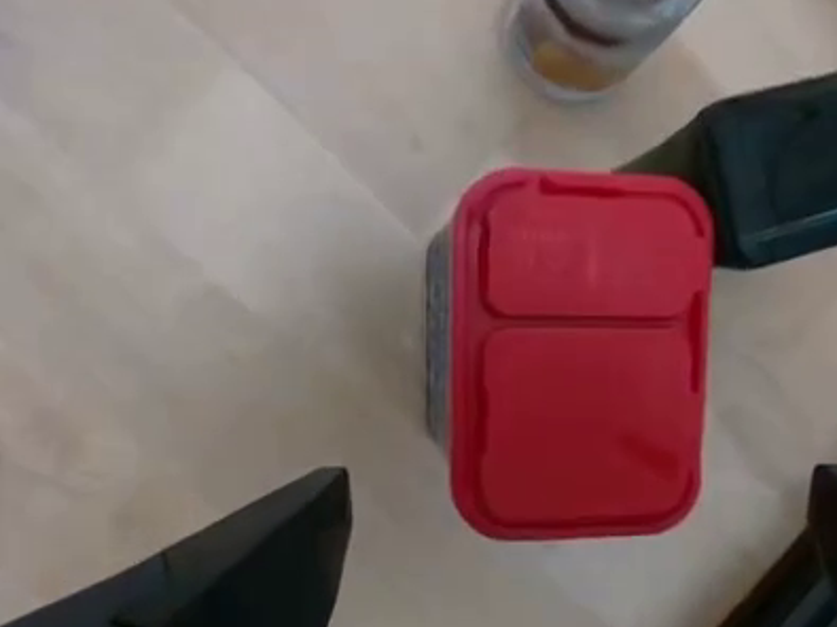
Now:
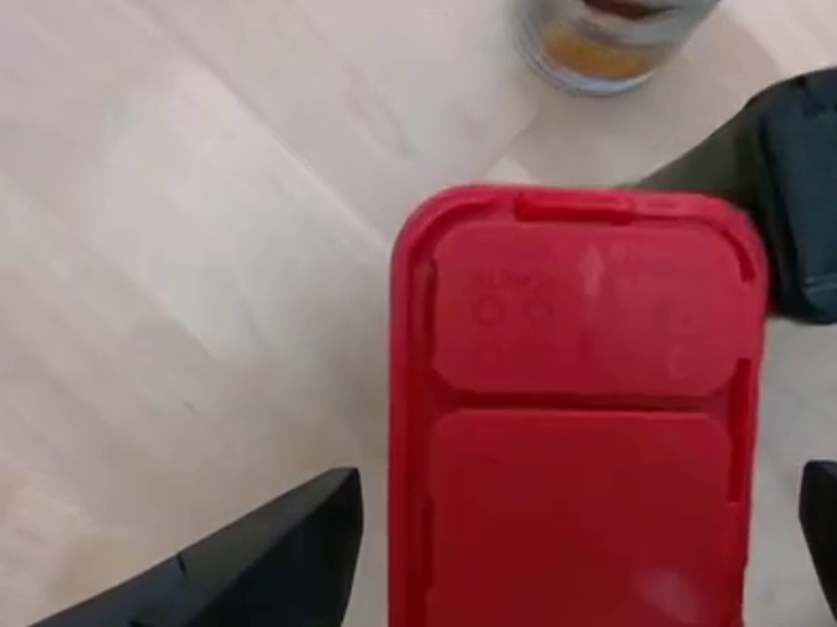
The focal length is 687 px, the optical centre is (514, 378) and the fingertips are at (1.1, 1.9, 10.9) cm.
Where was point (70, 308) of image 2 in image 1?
[129, 274]
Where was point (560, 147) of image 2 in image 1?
[541, 143]
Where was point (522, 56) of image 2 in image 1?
[514, 70]
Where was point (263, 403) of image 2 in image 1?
[295, 353]
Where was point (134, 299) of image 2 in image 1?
[184, 266]
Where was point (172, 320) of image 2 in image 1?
[217, 285]
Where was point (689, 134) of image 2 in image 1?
[647, 135]
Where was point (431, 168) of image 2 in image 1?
[436, 159]
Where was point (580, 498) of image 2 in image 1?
[591, 388]
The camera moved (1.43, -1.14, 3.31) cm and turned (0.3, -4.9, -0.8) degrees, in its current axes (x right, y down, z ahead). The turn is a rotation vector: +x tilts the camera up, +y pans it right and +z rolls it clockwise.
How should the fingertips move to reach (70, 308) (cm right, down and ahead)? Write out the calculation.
Same point in image 1: (129, 274)
Lens distortion: small
With the camera's turn undone = (129, 274) rotated by (-0.3, 4.9, 0.8) degrees = (204, 277)
Parallax in x = 204 - 70 = 134 px
Pixels from centre = 204 - 514 = -310 px
Depth = (focal length * move right - pixels from centre * move ahead) / parallax = (687 * 1.43 - (-310) * 3.31) / 134 = (982.41 - (-1026.1)) / 134 = 2008.51 / 134 = 15.0 cm
Right of the camera = (x - centre x) * depth / focal length = (70 - 514) * 15.0 / 687 = -9.7 cm
Down from the camera = (y - centre y) * depth / focal length = (308 - 378) * 15.0 / 687 = -1.5 cm
Offset = (right, down, depth) - fingertips = (-9.7, -1.5, 15.0) - (1.1, 1.9, 10.9) = (-10.8, -3.4, 4.1) cm
Between the fingers? no
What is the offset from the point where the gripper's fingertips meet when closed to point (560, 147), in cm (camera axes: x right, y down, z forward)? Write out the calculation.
Same point in image 1: (541, 143)
Lens distortion: small
With the camera's turn undone = (541, 143) rotated by (-0.3, 4.9, 0.8) degrees = (603, 146)
Parallax in x = 603 - 560 = 43 px
Pixels from centre = 603 - 514 = 89 px
Depth = (focal length * move right - pixels from centre * move ahead) / parallax = (687 * 1.43 - 89 * 3.31) / 43 = (982.41 - 294.59) / 43 = 687.82 / 43 = 16.0 cm
Right of the camera = (x - centre x) * depth / focal length = (560 - 514) * 16.0 / 687 = 1.1 cm
Down from the camera = (y - centre y) * depth / focal length = (147 - 378) * 16.0 / 687 = -5.4 cm
Offset = (right, down, depth) - fingertips = (1.1, -5.4, 16.0) - (1.1, 1.9, 10.9) = (0.0, -7.3, 5.1) cm
Between the fingers? no
